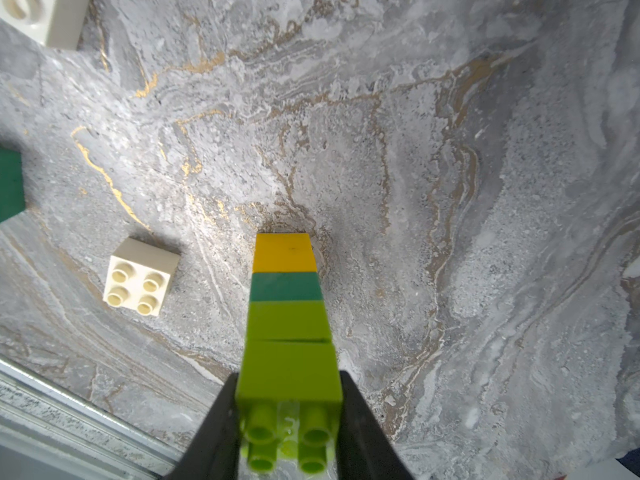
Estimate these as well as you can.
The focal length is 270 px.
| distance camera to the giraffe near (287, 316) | 4 inches |
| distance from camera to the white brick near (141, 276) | 5 inches |
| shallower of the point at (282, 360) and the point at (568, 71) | The point at (282, 360) |
